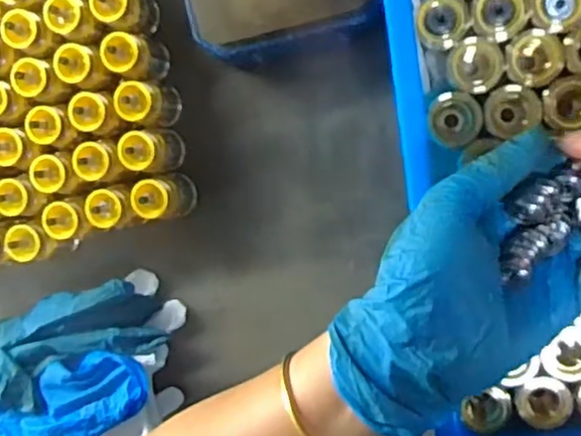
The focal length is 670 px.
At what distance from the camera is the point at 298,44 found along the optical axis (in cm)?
42.4

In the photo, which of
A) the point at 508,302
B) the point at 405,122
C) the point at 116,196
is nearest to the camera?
the point at 508,302

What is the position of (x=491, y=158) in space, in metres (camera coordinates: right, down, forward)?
(0.087, -0.026, 0.289)

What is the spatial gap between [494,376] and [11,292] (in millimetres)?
388

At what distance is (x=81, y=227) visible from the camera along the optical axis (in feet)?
1.47

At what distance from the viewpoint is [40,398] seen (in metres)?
0.48

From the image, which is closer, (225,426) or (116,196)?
(225,426)

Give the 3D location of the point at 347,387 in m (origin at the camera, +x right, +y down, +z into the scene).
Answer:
(0.024, 0.072, 0.285)

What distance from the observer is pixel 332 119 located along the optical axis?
0.45 meters

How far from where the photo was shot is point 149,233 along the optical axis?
19.67 inches

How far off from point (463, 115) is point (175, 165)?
200mm

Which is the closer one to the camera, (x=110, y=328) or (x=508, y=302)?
(x=508, y=302)

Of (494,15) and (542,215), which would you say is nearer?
(542,215)

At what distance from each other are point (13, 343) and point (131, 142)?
6.87 inches

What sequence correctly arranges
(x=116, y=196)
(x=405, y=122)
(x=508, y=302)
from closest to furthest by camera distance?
(x=508, y=302)
(x=405, y=122)
(x=116, y=196)

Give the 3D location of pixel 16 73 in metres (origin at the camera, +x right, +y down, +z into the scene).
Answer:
(-0.179, -0.094, 0.434)

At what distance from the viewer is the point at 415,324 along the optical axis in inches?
10.92

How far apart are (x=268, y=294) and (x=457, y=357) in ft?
0.73

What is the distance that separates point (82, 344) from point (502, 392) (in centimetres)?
28.1

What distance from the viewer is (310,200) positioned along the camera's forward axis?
470 millimetres

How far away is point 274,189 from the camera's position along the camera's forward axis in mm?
476

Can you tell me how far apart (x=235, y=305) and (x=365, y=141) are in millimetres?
152

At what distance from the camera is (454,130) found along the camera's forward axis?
0.40 m
